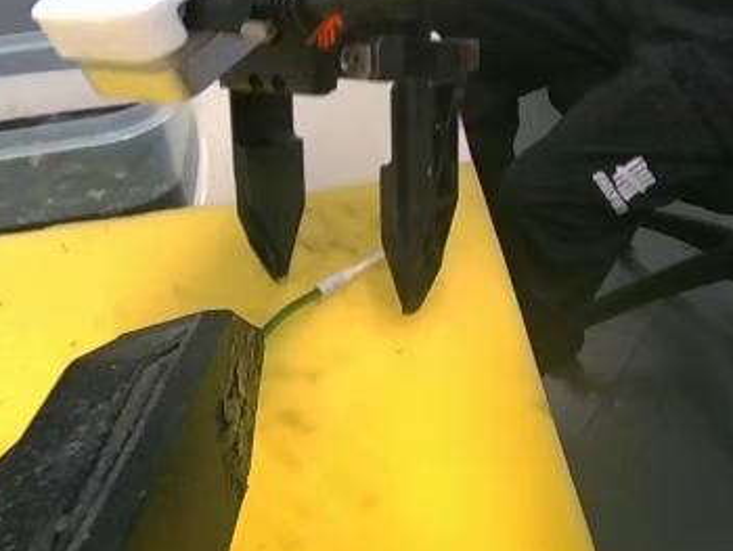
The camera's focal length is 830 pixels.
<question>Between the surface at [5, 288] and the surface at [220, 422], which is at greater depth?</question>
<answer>the surface at [5, 288]</answer>
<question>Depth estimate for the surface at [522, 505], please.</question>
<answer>213 mm</answer>
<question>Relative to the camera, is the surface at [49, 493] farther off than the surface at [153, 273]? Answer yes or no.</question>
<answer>no</answer>
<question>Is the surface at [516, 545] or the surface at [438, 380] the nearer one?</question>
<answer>the surface at [516, 545]</answer>
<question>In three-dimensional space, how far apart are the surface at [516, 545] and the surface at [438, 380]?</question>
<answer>64 mm</answer>
